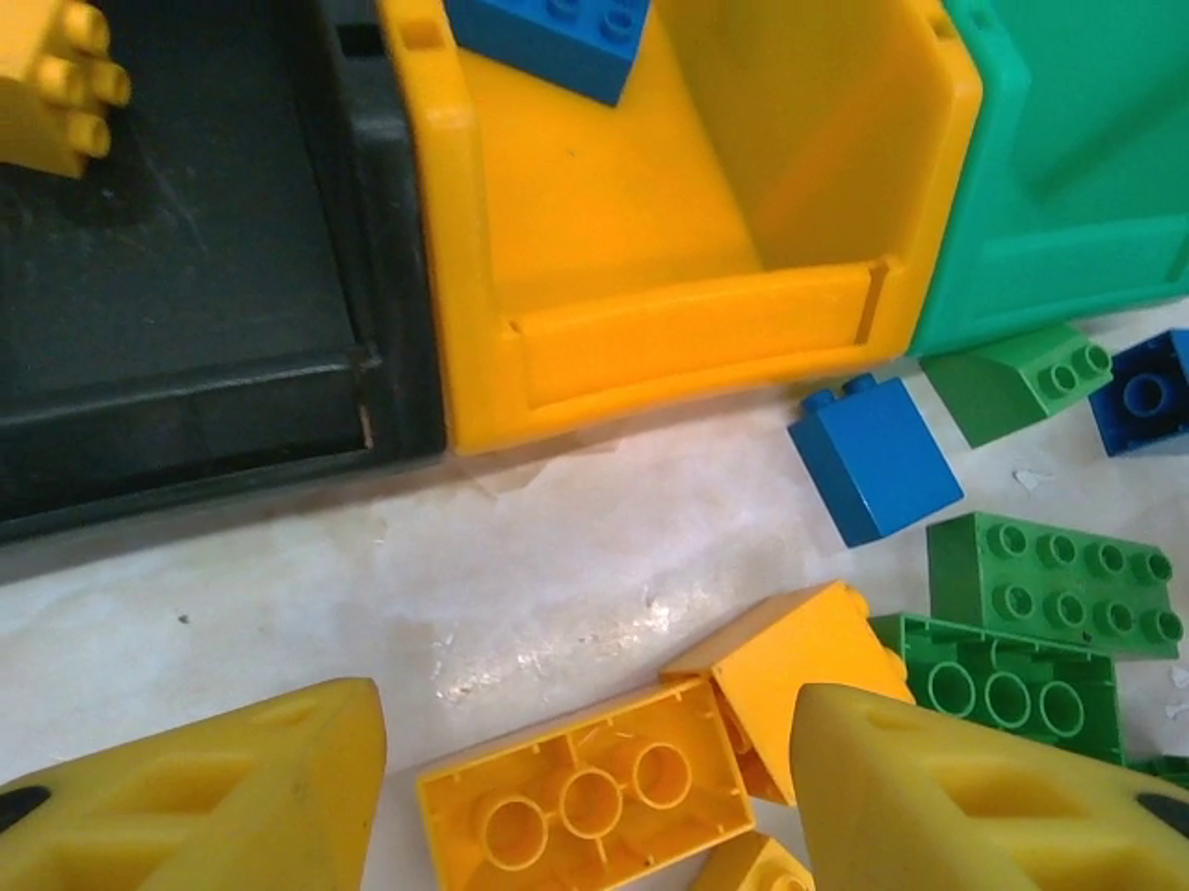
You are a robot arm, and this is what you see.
A point one quarter of the way from the upside-down yellow lego at x=560, y=817 toward the blue brick at x=874, y=455 lies on which side of the upside-down yellow lego at x=560, y=817, right or left?
Right
Scanning this photo from bottom to top, which do you reach first, the upside-down yellow lego at x=560, y=817 or the blue lego at x=548, y=38?
The upside-down yellow lego
If the arm adds an item to the right end of the row formed by the blue brick at x=874, y=455 and the blue lego at x=548, y=38, which one does it go next to, the blue lego at x=548, y=38 or the blue brick at x=874, y=455?
The blue brick
If you index the photo as a matrix with rows counted from the top, does the blue lego at x=548, y=38 sit in an earlier row than the blue brick at x=874, y=455?
Yes
